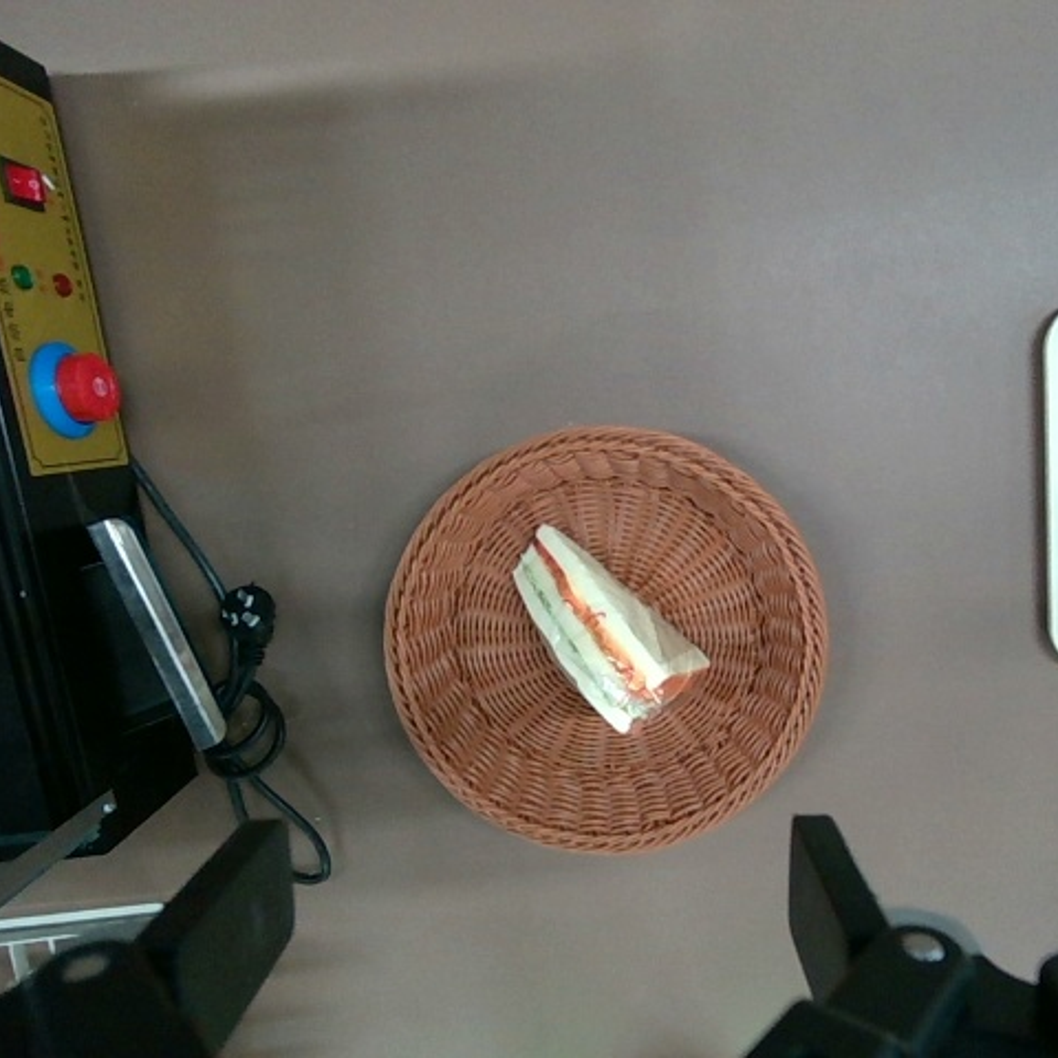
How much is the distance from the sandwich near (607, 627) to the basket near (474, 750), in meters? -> ~0.157 m
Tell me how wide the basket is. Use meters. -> Somewhere near 0.294 m.
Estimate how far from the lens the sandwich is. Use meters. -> About 0.527 m.
